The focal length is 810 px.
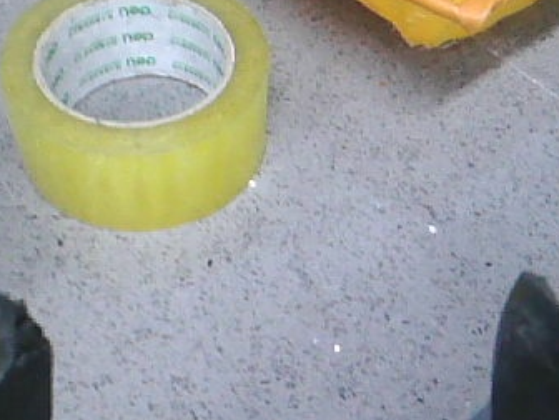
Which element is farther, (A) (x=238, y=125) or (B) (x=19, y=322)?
(A) (x=238, y=125)

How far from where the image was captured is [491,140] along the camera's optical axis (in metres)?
0.38

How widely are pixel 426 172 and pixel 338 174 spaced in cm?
4.0

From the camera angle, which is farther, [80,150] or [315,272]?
[315,272]

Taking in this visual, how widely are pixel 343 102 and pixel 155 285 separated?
0.13 m

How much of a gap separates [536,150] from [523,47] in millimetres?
72

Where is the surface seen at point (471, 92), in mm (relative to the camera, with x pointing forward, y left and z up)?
(398, -94, 58)

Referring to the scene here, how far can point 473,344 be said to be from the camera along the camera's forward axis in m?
0.31

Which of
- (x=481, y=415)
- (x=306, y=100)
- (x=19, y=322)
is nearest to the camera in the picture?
(x=19, y=322)

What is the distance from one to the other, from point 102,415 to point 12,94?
128 millimetres

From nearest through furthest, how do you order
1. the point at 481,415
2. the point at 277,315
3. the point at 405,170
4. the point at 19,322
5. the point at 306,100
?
the point at 19,322 < the point at 481,415 < the point at 277,315 < the point at 405,170 < the point at 306,100

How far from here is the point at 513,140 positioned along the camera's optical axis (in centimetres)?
38.0

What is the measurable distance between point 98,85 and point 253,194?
0.10 metres

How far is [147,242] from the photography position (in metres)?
0.34

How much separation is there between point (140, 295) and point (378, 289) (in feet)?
0.31

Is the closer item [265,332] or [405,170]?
[265,332]

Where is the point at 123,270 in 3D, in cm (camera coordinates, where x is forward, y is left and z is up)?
(33.0, 6.3, -2.4)

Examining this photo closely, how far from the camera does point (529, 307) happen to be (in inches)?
4.16

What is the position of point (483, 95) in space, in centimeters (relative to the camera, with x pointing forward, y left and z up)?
(39.7, -10.0, 5.6)

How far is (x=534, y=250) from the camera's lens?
13.47 inches

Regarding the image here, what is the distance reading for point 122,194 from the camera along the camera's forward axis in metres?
0.32

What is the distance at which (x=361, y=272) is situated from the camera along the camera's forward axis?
33.3 centimetres

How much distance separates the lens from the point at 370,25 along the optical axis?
0.43 m
